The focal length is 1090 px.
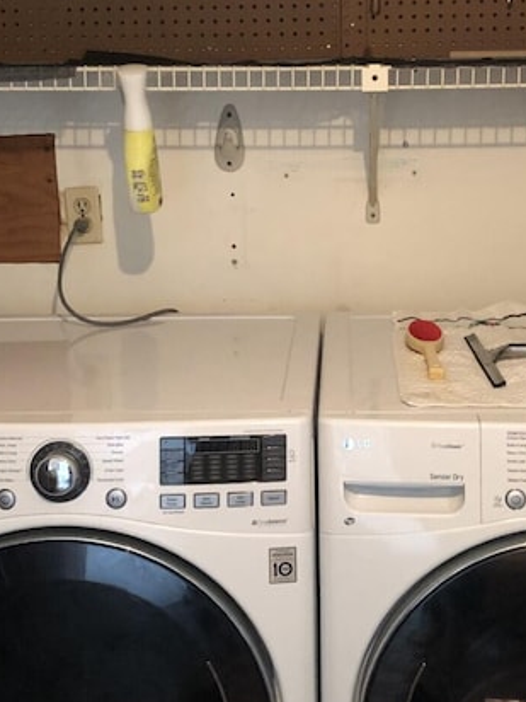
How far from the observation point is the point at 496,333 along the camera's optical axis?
1846 millimetres

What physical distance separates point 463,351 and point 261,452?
0.44 metres

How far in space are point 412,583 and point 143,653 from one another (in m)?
0.39

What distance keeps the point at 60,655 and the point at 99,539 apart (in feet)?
0.64

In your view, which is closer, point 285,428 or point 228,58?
point 285,428

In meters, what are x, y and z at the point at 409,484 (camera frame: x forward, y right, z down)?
(1.50, 0.20, 0.18)

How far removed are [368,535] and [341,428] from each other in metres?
0.15

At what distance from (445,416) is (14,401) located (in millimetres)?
620

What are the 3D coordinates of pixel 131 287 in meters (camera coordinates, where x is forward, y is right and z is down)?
(2.16, -0.26, -0.13)

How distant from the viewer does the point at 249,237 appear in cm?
211

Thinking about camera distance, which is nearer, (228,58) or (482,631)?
(482,631)

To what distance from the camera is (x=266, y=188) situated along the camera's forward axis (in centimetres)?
209

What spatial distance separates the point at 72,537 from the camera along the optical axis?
1.52 metres

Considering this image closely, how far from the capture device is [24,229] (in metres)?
2.14

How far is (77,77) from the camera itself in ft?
6.12

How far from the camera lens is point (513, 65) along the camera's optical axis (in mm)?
1768

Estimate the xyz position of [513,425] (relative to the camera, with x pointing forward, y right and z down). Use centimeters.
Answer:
(147, 34, 10)

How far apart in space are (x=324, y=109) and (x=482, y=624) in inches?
39.6

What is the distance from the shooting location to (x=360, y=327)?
195 cm

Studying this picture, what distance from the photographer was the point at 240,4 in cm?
200

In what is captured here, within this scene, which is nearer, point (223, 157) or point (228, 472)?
point (228, 472)
